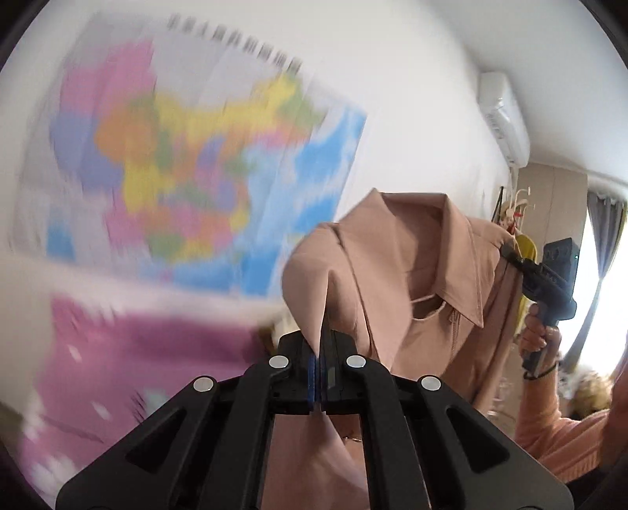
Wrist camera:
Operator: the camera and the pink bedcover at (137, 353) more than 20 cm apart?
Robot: yes
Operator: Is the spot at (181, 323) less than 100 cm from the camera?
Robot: yes
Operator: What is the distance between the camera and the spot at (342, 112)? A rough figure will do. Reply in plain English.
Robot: The estimated depth of the spot at (342, 112) from the camera is 60 cm.
